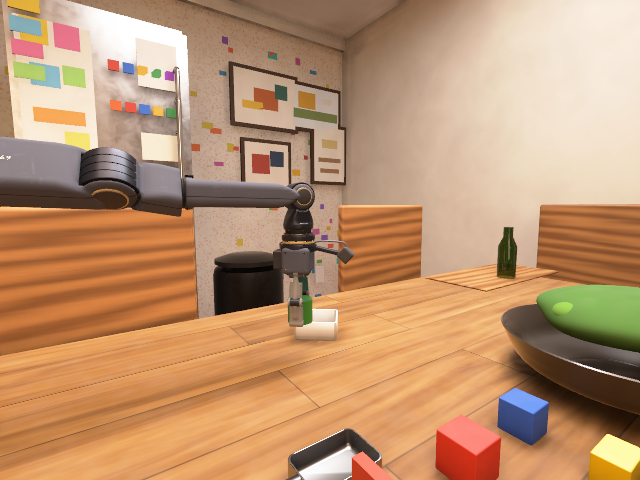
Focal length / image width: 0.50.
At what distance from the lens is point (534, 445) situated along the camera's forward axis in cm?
42.9

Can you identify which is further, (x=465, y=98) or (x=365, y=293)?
(x=465, y=98)

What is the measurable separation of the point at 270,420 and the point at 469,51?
2484 mm

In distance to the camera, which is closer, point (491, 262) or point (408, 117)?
point (491, 262)

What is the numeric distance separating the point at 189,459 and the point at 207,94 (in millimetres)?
2670

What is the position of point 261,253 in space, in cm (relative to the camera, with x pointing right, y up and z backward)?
(-35.8, -8.3, -203.5)

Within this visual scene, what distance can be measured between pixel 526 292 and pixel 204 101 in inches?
97.42

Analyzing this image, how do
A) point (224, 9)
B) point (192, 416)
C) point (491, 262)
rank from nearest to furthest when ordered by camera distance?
point (192, 416)
point (491, 262)
point (224, 9)

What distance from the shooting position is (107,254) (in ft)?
2.696

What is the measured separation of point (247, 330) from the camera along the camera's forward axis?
83.0 cm

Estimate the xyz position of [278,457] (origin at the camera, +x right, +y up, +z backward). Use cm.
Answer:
(-5.1, -26.9, -41.0)

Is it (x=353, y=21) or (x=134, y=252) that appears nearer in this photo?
(x=134, y=252)

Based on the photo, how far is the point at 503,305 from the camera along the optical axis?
3.368 ft

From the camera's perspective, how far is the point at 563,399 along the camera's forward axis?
53.0 cm

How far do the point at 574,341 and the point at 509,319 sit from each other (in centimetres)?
15.2

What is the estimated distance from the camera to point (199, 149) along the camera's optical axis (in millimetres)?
2570

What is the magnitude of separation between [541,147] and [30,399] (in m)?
2.291

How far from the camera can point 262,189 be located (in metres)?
0.563

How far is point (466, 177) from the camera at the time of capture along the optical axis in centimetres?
224.1

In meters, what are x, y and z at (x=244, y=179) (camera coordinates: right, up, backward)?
(-0.619, 0.496, -2.725)

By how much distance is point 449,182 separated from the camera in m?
2.350

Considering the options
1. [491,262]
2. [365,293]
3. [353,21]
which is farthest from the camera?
[353,21]

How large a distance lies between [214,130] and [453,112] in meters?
1.783
